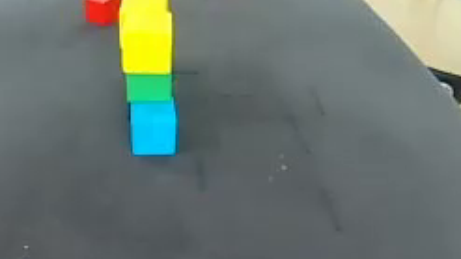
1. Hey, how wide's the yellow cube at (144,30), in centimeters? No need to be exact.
The estimated width of the yellow cube at (144,30) is 3cm.
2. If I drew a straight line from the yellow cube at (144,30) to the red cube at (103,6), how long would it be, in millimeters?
The estimated distance from the red cube at (103,6) to the yellow cube at (144,30) is 209mm.
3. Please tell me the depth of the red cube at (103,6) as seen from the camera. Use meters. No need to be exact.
The camera sees the red cube at (103,6) at a depth of 0.41m.
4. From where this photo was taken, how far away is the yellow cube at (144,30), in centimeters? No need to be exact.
The depth of the yellow cube at (144,30) is 23cm.
